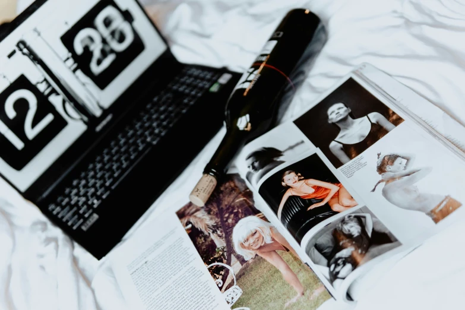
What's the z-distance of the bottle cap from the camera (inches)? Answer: 21.4 inches
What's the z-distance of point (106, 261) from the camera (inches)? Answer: 23.3 inches
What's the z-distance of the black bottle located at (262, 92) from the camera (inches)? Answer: 23.5 inches
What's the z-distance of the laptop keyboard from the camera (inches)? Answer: 25.8 inches
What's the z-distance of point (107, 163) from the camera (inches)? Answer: 25.7 inches
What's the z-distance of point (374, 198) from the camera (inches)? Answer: 19.9 inches
